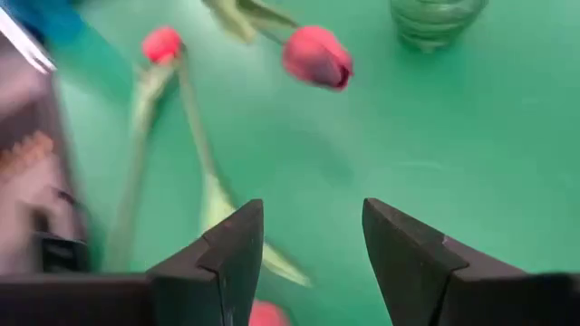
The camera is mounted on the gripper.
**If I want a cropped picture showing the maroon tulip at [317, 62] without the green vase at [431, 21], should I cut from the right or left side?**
Right

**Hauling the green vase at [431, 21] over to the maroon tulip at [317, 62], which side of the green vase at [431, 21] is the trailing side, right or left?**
Right

